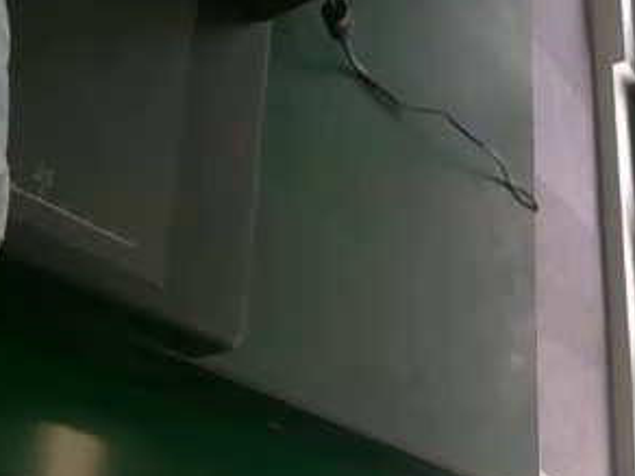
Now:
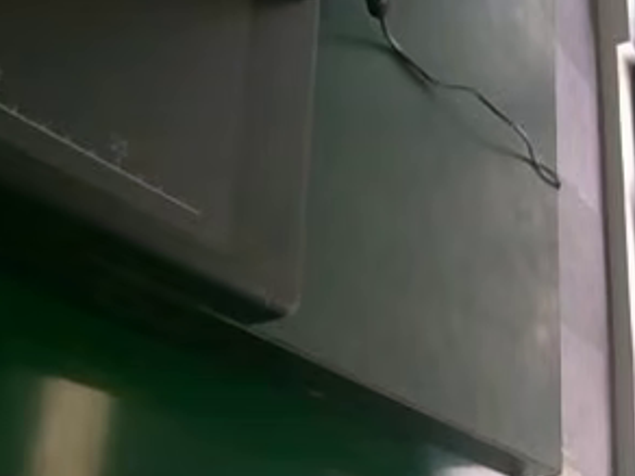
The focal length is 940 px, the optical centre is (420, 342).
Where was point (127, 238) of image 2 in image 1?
[56, 271]
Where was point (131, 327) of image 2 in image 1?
[77, 359]
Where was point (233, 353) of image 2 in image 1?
[185, 384]
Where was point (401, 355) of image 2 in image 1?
[363, 384]
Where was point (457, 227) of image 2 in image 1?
[426, 252]
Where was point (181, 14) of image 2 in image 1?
[118, 42]
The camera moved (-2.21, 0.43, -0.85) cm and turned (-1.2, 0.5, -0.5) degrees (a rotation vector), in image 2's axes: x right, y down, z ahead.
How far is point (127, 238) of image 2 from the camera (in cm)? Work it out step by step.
Match in image 1: (56, 271)
Lens distortion: small
Corrected for the turn = (56, 271) rotated by (1.2, -0.5, 0.5) degrees = (47, 248)
Shift in x = 47 - 127 = -80 px
Pixels from centre = 47 - 420 = -373 px
Depth = (focal length · move right - pixels from centre · move ahead) / shift = (940 · (-2.21) - (-373) · (-0.85)) / (-80) = (-2077.4 - 317.05) / (-80) = -2394.45 / (-80) = 29.9 cm
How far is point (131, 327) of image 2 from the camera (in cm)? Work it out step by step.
Match in image 1: (77, 359)
Lens distortion: small
Corrected for the turn = (77, 359) rotated by (1.2, -0.5, 0.5) degrees = (68, 336)
Shift in x = 68 - 131 = -63 px
Pixels from centre = 68 - 420 = -352 px
Depth = (focal length · move right - pixels from centre · move ahead) / shift = (940 · (-2.21) - (-352) · (-0.85)) / (-63) = (-2077.4 - 299.2) / (-63) = -2376.6 / (-63) = 37.7 cm
